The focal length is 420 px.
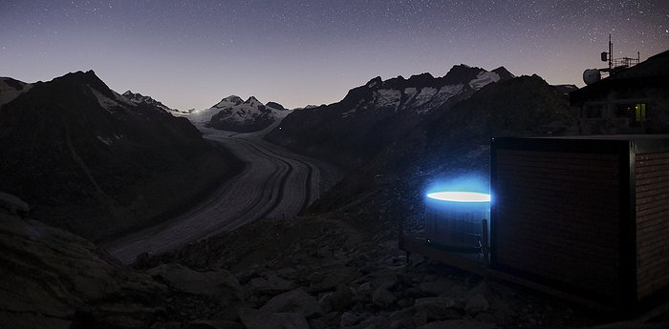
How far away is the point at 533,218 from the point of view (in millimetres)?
9875

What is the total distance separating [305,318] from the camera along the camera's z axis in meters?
10.2

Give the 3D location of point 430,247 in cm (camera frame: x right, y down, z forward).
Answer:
(279, 241, 1205)

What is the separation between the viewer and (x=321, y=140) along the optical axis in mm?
76562

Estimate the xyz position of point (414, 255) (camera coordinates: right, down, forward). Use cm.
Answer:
(277, 315, 1440)

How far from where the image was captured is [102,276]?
10.0 metres

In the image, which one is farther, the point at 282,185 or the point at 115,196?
the point at 282,185

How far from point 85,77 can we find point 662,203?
67391 millimetres

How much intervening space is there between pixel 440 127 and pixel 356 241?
20.7 m

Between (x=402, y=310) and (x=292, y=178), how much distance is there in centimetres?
4182

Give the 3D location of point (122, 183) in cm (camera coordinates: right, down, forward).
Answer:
(-2152, 194, 4219)

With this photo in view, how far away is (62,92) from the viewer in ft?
165

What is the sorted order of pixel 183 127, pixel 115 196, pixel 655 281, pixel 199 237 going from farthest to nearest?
pixel 183 127 → pixel 115 196 → pixel 199 237 → pixel 655 281

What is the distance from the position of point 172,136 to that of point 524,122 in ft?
158

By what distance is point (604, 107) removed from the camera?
2980cm

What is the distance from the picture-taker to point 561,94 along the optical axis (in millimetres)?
36562

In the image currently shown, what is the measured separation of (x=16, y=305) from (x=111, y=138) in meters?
46.2

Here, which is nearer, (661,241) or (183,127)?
(661,241)

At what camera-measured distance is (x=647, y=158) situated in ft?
29.2

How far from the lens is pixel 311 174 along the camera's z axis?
54.0 metres

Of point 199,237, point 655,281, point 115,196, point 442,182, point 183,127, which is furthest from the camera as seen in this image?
point 183,127

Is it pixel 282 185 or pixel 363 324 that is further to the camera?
pixel 282 185

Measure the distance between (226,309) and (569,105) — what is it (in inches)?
1312
